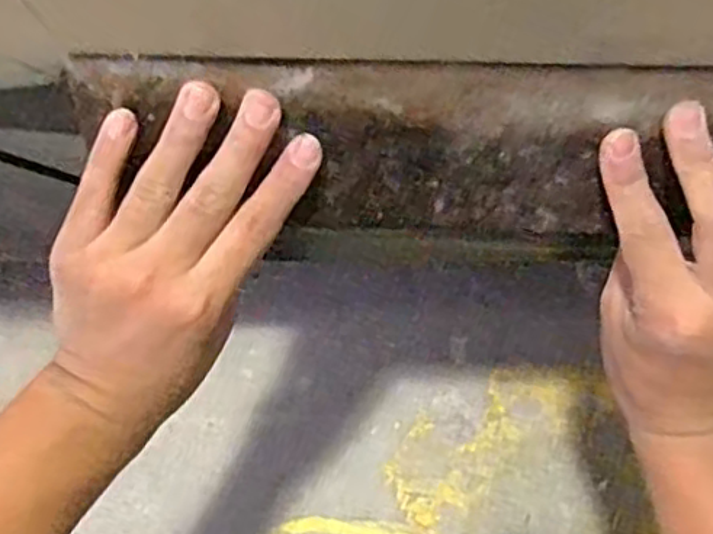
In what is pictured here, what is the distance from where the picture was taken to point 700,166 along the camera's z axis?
349mm

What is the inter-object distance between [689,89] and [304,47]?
0.159 meters

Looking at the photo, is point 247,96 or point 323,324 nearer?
point 247,96

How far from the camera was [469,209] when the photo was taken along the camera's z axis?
0.395 metres

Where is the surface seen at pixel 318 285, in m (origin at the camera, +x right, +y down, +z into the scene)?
(-0.034, 0.017, 0.772)

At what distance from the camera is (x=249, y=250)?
37.5 cm

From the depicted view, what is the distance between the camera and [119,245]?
1.207 ft

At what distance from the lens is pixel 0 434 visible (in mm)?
373

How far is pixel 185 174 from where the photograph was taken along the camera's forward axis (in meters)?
0.369

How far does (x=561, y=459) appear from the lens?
739 mm

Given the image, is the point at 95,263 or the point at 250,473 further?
the point at 250,473

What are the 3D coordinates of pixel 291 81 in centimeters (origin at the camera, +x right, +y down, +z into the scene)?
(-2.7, -7.7, 35.8)

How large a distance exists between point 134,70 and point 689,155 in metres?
0.233

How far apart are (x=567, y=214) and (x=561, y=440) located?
1.324ft

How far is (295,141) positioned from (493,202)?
0.095 meters

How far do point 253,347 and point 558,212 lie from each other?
431 millimetres

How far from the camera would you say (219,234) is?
37.3cm

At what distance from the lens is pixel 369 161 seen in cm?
37.9

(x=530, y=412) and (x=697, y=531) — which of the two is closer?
(x=697, y=531)

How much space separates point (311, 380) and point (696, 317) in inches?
17.78

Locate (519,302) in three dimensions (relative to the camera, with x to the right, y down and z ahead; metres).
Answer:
(0.150, 0.033, 0.773)
